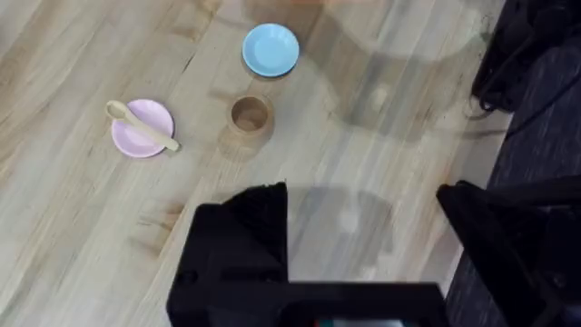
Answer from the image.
**I'm wondering whether the light-blue plate at column 270, row 44 is less wide than 3.9cm. (yes/no)**
No

**From the light-blue plate at column 270, row 44, how far is the pink plate at column 133, row 143 (centimeters)? Leave out the unit.**
23.2

